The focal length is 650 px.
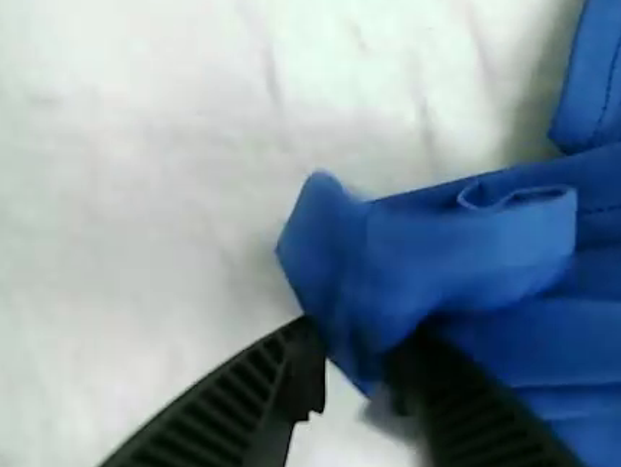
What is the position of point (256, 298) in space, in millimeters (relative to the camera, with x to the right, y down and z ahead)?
(-14, 17, 171)

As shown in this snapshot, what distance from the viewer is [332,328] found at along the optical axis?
0.137m

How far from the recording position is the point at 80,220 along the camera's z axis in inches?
6.83

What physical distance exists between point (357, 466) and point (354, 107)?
95 mm

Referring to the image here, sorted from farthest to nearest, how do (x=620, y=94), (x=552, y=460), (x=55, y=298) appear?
(x=55, y=298), (x=620, y=94), (x=552, y=460)

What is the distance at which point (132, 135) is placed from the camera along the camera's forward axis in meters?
0.169

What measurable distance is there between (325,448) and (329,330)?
0.054m

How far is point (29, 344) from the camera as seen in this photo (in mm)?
180

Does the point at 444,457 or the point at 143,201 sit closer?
the point at 444,457

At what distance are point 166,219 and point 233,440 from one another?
0.276ft

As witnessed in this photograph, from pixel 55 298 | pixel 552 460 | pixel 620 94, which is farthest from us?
pixel 55 298

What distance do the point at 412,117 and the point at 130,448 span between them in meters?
0.101

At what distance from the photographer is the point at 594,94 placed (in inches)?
5.69

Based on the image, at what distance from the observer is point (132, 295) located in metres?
0.175

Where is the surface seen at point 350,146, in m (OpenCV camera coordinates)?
(0.010, -0.022, 0.162)

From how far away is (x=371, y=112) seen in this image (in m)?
0.160

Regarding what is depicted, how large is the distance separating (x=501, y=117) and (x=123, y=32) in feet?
0.311

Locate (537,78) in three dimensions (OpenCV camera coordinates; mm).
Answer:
(55, -37, 154)

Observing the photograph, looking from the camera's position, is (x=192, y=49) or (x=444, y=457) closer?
(x=444, y=457)

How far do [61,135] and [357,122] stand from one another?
7.5cm

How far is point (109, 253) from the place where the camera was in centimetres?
17.4

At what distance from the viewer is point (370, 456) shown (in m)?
0.174

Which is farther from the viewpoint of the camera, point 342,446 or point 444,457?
point 342,446
